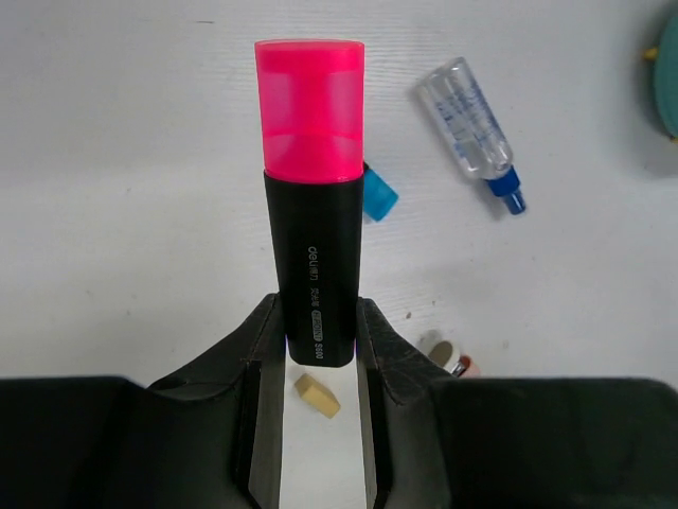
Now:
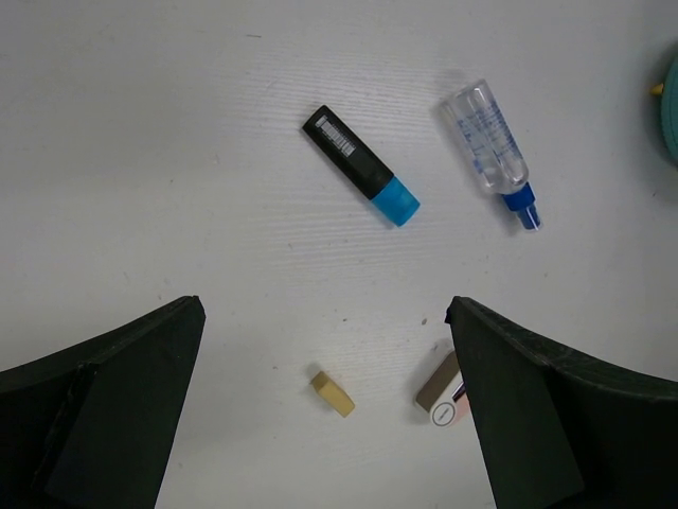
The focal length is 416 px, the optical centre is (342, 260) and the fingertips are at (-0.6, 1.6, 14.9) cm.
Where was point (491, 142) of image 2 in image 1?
[471, 125]
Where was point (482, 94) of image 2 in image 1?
[461, 74]
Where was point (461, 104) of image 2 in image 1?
[438, 85]
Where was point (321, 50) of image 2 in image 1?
[282, 33]
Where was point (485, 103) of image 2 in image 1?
[465, 83]
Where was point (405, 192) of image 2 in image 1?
[381, 184]
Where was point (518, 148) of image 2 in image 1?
[501, 131]
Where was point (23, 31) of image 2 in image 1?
out of view
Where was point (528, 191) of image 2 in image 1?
[512, 175]
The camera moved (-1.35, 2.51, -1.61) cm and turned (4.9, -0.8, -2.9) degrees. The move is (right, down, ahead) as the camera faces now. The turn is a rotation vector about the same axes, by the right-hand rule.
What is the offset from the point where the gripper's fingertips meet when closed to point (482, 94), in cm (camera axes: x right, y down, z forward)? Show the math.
In image 1: (461, 74)
Lens distortion: small
With the camera's turn undone = (461, 74) rotated by (-4.9, 0.8, 2.9) degrees = (471, 121)
Shift in y = 121 - 94 = 27 px
Pixels from centre = 121 - 260 = -139 px
Depth = (focal length * move down - pixels from centre * move ahead) / shift = (416 * 2.51 - (-139) * (-1.61)) / 27 = (1044.16 - 223.79) / 27 = 820.37 / 27 = 30.4 cm
Right of the camera = (x - centre x) * depth / focal length = (482 - 342) * 30.4 / 416 = 10.2 cm
Down from the camera = (y - centre y) * depth / focal length = (94 - 260) * 30.4 / 416 = -12.1 cm
Offset = (right, down, depth) - fingertips = (10.2, -12.1, 30.4) - (-0.6, 1.6, 14.9) = (10.8, -13.7, 15.5) cm
Would closing now pinch that exact spot? no
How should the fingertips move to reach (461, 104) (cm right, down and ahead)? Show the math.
In image 1: (438, 85)
Lens distortion: small
With the camera's turn undone = (438, 85) rotated by (-4.9, 0.8, 2.9) degrees = (449, 130)
Shift in y = 130 - 104 = 26 px
Pixels from centre = 130 - 260 = -130 px
Depth = (focal length * move down - pixels from centre * move ahead) / shift = (416 * 2.51 - (-130) * (-1.61)) / 26 = (1044.16 - 209.3) / 26 = 834.86 / 26 = 32.1 cm
Right of the camera ≈ 9.3 cm
Down from the camera ≈ -12.1 cm
Offset = (right, down, depth) - fingertips = (9.3, -12.1, 32.1) - (-0.6, 1.6, 14.9) = (9.9, -13.7, 17.2) cm
Would closing now pinch that exact spot? no
